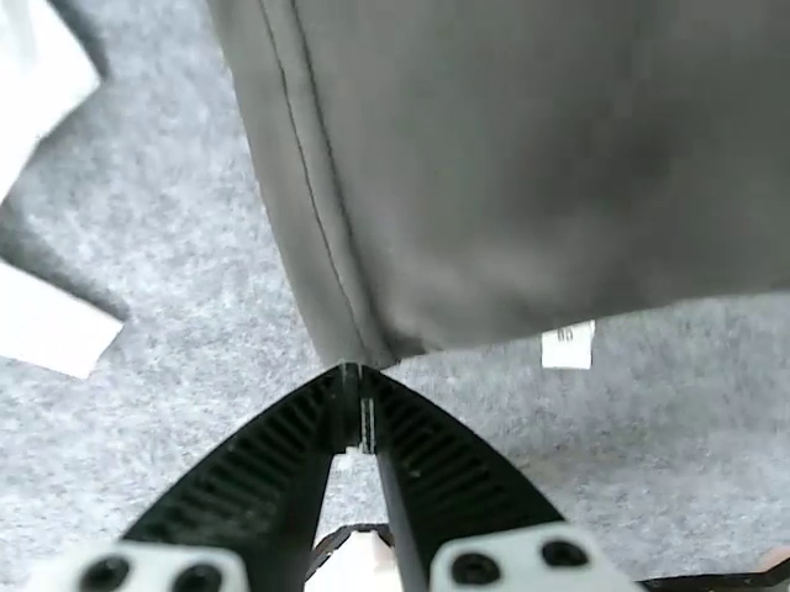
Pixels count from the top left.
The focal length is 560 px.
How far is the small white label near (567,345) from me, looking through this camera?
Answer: 187 mm
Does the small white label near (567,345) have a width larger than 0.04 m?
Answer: No
